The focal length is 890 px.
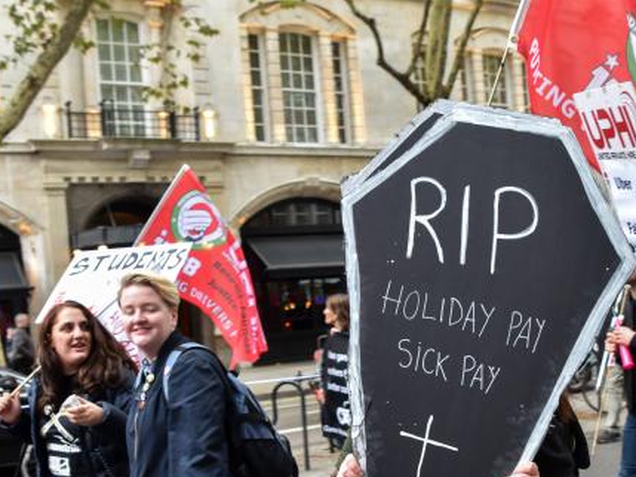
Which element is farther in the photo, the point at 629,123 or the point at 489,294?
the point at 629,123

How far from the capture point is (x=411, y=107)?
77.2 ft

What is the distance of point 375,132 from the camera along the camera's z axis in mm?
22955

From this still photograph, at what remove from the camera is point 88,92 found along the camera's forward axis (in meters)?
19.8

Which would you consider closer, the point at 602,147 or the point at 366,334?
the point at 366,334

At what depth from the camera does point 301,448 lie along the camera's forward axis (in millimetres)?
10070

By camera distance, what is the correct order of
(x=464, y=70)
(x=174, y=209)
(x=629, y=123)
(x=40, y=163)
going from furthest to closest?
(x=464, y=70) → (x=40, y=163) → (x=174, y=209) → (x=629, y=123)

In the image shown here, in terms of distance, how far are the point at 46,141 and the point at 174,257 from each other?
14.4 m

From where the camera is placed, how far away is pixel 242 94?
21275mm

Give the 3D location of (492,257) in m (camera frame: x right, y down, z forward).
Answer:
(0.42, 0.04, 2.11)

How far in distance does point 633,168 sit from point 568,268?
1130 millimetres

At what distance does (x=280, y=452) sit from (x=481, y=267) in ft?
4.46

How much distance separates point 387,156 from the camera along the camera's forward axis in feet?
7.16

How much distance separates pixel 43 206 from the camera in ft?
63.1

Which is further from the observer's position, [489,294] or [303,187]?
[303,187]

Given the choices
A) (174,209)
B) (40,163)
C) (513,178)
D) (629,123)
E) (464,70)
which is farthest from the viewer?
(464,70)

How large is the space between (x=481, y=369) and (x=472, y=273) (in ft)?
0.78

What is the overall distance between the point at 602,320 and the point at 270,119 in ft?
66.0

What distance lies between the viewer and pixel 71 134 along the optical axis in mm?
19623

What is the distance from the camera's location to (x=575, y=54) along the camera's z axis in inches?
122

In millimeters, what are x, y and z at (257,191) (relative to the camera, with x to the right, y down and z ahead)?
(-1398, -1092, 21379)

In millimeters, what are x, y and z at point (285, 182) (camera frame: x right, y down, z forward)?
(-752, -1325, 21666)

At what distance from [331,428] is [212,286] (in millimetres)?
1435
